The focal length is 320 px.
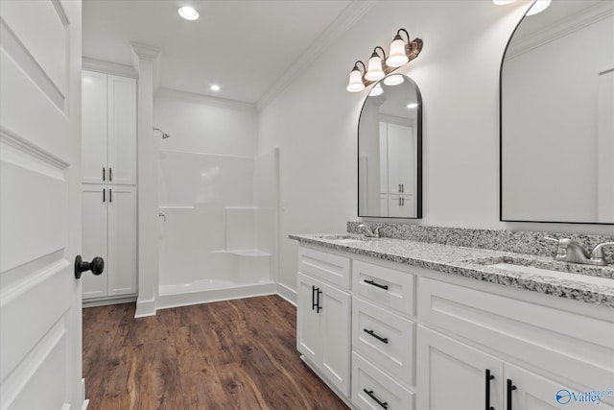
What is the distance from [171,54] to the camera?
3221 mm

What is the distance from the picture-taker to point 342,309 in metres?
1.73

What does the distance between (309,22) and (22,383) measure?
289 centimetres

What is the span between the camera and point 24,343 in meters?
0.47

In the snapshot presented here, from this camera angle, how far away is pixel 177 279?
400 cm

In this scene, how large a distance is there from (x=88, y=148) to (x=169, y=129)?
1.12m

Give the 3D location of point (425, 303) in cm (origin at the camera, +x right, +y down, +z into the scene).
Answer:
(45, 38, 121)

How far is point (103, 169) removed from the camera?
3354 mm

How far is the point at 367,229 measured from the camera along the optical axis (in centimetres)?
229

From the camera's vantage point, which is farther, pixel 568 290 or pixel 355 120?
pixel 355 120

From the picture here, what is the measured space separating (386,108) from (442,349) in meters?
1.60

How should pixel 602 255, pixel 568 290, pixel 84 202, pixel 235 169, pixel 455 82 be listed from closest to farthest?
1. pixel 568 290
2. pixel 602 255
3. pixel 455 82
4. pixel 84 202
5. pixel 235 169

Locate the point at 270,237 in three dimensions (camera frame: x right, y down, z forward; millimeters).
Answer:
(-473, 418, 4082)

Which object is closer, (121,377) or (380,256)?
(380,256)

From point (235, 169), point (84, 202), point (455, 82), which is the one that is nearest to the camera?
point (455, 82)

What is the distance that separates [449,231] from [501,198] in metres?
0.33

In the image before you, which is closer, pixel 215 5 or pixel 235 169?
pixel 215 5

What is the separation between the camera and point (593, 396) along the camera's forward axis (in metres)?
0.76

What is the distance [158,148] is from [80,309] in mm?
3336

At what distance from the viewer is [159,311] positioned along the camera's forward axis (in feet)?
10.7

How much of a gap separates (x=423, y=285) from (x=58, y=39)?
4.23 feet

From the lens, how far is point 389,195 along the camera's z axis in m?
2.18

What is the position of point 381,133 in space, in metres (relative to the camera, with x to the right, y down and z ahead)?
(0.53, -0.51, 2.27)
